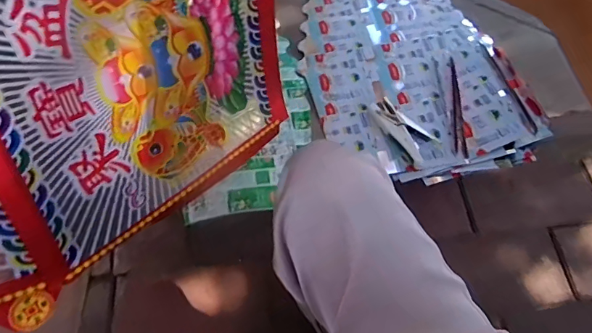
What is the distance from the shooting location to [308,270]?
20.91 inches

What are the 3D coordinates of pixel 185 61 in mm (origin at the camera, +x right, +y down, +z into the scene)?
(-98, -94, 391)

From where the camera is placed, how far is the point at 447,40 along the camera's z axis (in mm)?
1021

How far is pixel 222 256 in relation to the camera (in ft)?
3.019

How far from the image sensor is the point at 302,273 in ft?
1.765

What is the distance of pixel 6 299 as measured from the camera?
0.367 m

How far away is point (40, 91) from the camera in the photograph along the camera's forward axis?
316mm

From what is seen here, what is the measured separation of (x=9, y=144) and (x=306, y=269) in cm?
33.3

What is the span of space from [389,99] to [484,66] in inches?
9.09

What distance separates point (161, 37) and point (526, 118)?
2.496ft

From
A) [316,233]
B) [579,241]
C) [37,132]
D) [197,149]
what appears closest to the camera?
[37,132]

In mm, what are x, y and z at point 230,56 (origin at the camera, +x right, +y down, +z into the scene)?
(-63, -107, 425)

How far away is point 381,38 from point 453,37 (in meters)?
0.168

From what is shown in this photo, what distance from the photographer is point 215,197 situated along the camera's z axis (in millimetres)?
847

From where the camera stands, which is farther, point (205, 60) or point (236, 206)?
point (236, 206)

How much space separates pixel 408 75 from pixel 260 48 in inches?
24.09

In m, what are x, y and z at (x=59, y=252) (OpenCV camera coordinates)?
(-0.193, 0.069, 0.377)

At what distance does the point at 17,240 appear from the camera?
1.159ft

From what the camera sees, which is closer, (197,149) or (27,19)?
(27,19)

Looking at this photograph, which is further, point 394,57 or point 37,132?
point 394,57

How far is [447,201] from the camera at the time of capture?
3.187ft

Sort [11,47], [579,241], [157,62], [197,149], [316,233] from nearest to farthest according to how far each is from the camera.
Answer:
[11,47], [157,62], [197,149], [316,233], [579,241]

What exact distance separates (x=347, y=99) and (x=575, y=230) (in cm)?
54.6
